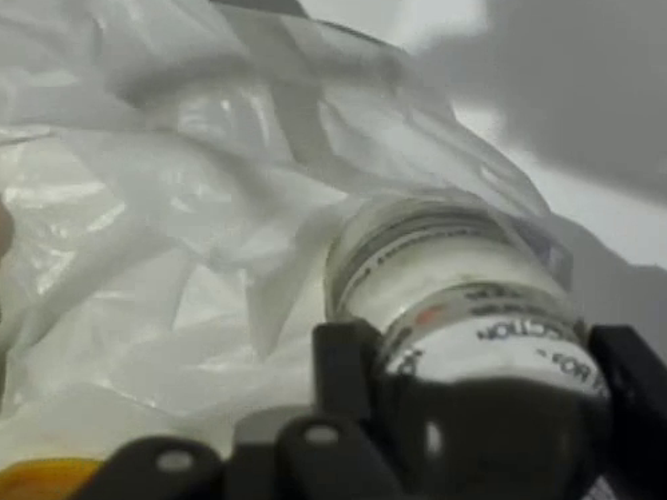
> how far apart the bottle near (489, 341) and the spot at pixel (491, 265)
2.0 centimeters
> how far apart the spot at pixel (595, 50) and the spot at pixel (419, 389)
10.3 centimeters
> how far apart the spot at pixel (103, 154) and the spot at pixel (146, 429)
7.4 centimeters
> how far apart the spot at pixel (158, 59) and the spot at pixel (636, 262)
12.0 centimeters
> Looking at this photo, what's the depth of the spot at pixel (595, 50)?
21.8 centimeters
> Is it more than 7 centimeters from the camera to the bottle near (489, 341)? Yes or no?
yes
> If you measured from the camera, how much farther would the spot at pixel (146, 429) be than the spot at pixel (491, 265)?
8.0 centimeters
